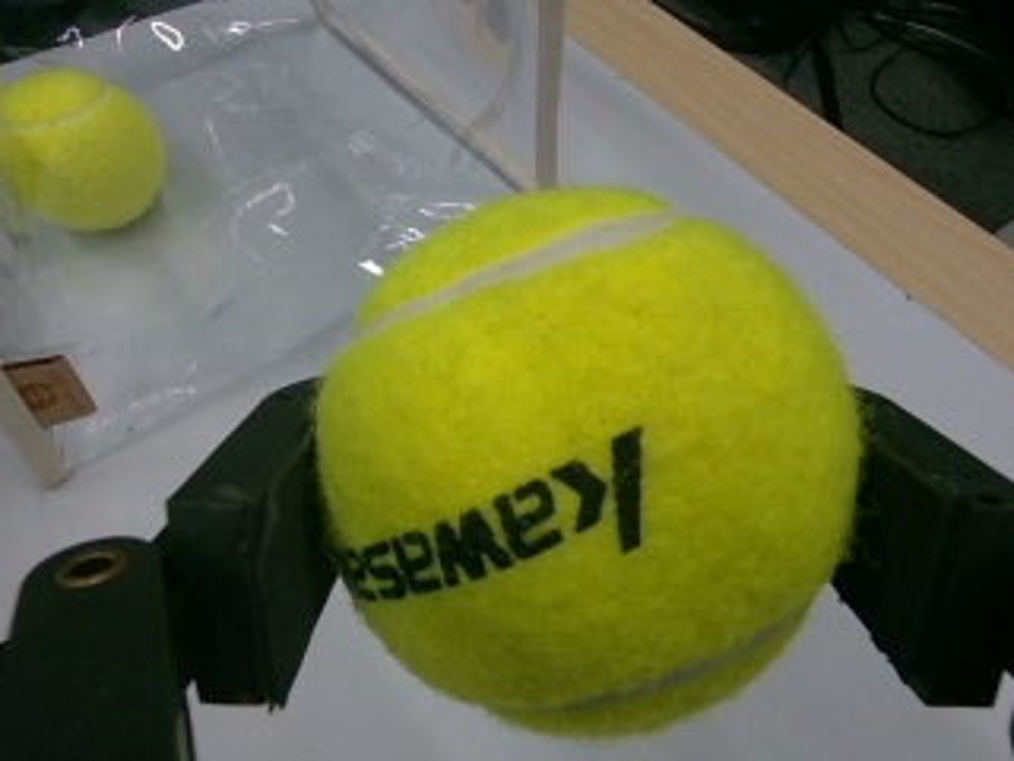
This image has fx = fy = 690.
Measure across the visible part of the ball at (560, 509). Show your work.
Physical span: about 5.7 cm
Edge pixels: (466, 698), (704, 222)
Span in pixels = sqrt((704 - 466)^2 + (698 - 222)^2) = 532 px
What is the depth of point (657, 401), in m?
0.063
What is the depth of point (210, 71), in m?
0.387
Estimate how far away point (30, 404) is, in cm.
22.9
